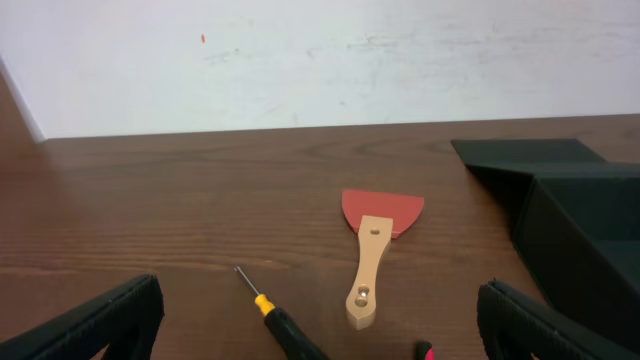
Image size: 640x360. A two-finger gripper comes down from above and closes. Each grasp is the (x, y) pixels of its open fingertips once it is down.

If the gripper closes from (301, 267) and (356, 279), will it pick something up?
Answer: No

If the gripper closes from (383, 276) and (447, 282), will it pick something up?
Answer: No

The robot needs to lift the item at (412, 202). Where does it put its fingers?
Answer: [[346, 245], [399, 255]]

